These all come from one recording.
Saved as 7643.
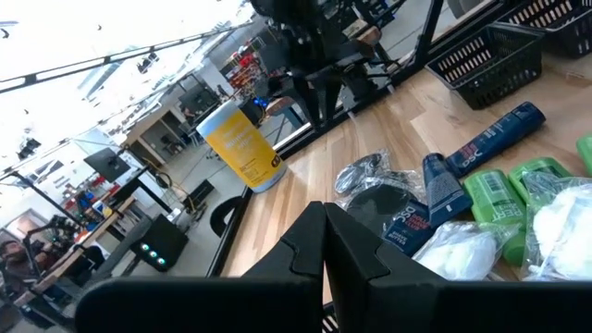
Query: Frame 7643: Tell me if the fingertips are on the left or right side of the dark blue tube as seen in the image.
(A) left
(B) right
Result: A
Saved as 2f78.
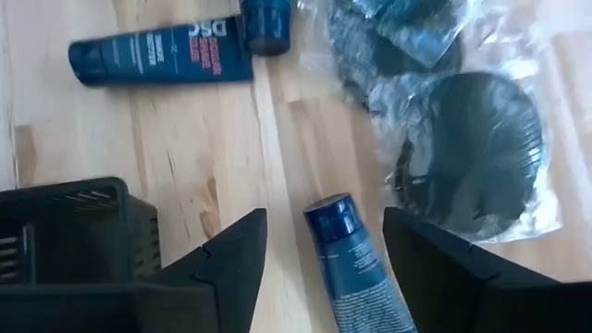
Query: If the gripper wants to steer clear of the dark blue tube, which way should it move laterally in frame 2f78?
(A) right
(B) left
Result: A
